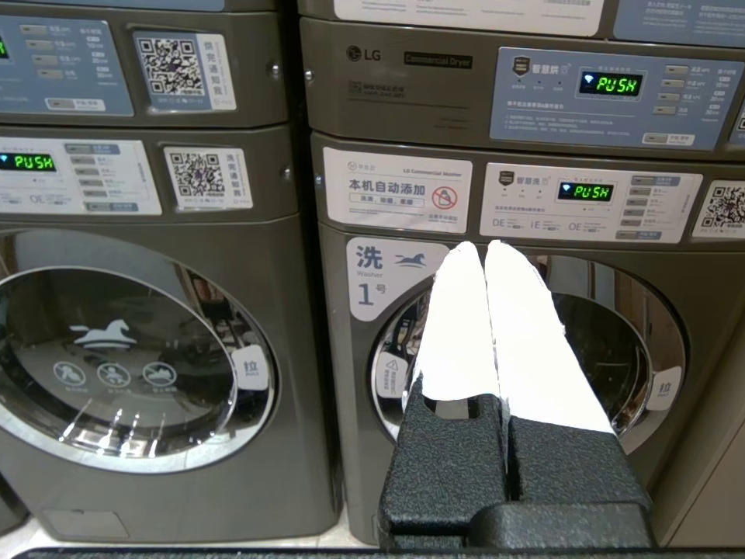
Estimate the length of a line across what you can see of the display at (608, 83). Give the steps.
True size ~ 6.8 cm
Edges: (580, 82), (640, 86)
Apparent size = sqrt((640 - 580)**2 + (86 - 82)**2) = 60 px
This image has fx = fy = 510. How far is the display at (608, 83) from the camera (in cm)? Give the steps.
Distance from the camera = focal length * true size / apparent size = 510 * 6.8 / 60 = 57.8 cm
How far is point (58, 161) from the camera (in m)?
0.611
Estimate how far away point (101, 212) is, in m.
0.654
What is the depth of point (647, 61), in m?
0.538
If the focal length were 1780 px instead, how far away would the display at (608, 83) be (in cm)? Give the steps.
Distance from the camera = focal length * true size / apparent size = 1780 * 6.8 / 60 = 201.7 cm
